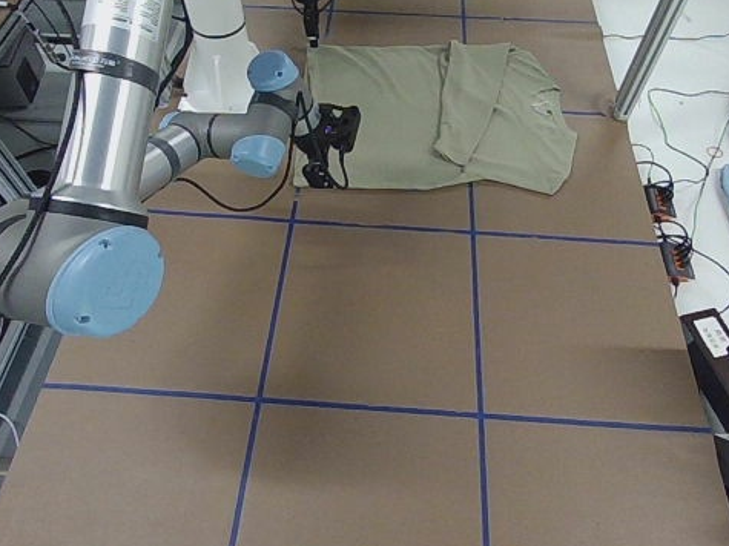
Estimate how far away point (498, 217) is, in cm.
126.5
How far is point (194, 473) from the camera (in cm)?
95.3
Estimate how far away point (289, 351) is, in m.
1.079
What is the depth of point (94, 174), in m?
0.570
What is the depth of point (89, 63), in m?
0.573
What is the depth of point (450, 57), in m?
1.545
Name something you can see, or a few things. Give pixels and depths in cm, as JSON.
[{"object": "black power adapter", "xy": [708, 335], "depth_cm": 113.8}, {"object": "black box under frame", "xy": [8, 86], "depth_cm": 238.6}, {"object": "orange black connector block", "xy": [659, 195], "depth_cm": 137.7}]
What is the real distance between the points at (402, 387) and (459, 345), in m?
0.139
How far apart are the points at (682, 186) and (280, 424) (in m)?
1.155
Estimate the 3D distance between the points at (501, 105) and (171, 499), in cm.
115.5
